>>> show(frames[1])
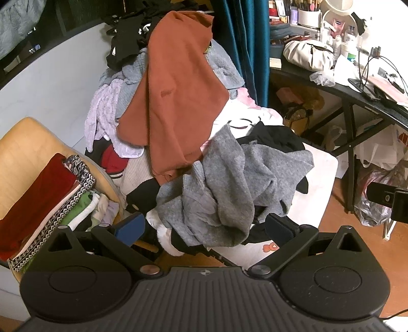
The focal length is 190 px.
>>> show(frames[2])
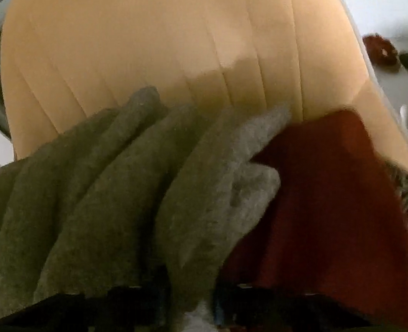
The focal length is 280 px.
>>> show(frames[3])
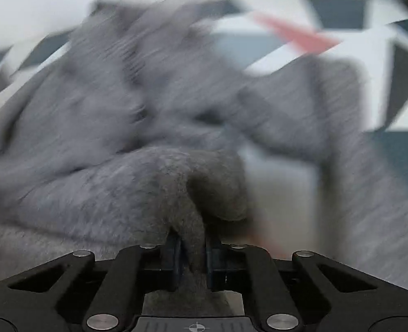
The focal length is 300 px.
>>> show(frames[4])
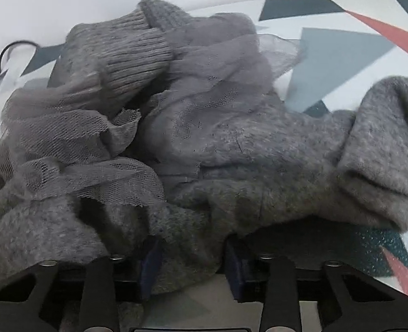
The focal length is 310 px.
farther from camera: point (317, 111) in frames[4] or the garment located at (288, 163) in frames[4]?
point (317, 111) in frames[4]

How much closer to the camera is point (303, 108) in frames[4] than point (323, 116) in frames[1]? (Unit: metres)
0.829 meters

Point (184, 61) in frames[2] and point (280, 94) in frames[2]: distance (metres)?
0.106 meters

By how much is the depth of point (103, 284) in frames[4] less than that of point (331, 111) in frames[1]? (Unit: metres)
0.929 meters

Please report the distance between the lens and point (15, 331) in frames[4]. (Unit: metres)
0.050 meters

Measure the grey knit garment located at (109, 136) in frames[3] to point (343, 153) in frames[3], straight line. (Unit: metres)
0.134 meters

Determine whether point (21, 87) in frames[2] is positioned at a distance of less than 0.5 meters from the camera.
yep

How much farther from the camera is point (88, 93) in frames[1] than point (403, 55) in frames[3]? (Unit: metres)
1.198 meters

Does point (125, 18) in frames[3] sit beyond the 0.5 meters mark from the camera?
nope

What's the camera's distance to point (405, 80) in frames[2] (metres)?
1.041 meters

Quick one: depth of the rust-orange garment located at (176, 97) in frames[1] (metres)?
0.441 meters

